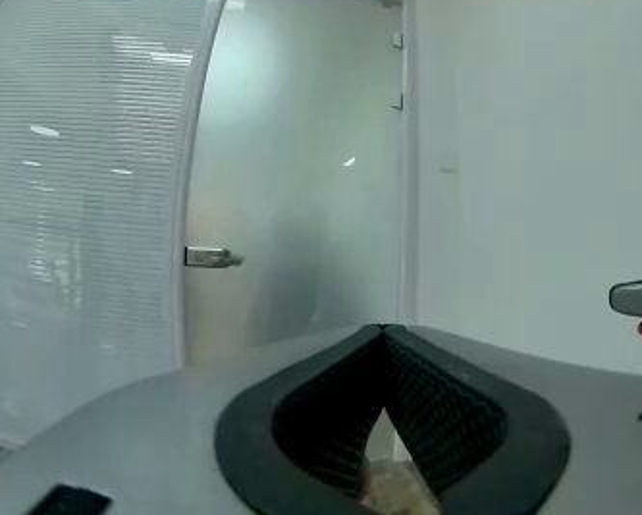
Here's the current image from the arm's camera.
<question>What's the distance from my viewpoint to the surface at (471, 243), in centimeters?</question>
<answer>108.6 centimeters</answer>
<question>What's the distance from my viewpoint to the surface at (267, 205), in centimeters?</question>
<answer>106.0 centimeters</answer>
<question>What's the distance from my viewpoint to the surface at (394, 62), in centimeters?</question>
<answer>104.4 centimeters</answer>
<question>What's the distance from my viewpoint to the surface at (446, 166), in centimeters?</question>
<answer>111.2 centimeters</answer>
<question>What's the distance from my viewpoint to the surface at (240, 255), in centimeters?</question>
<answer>107.0 centimeters</answer>
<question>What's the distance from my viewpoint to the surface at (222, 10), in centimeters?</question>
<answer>89.9 centimeters</answer>
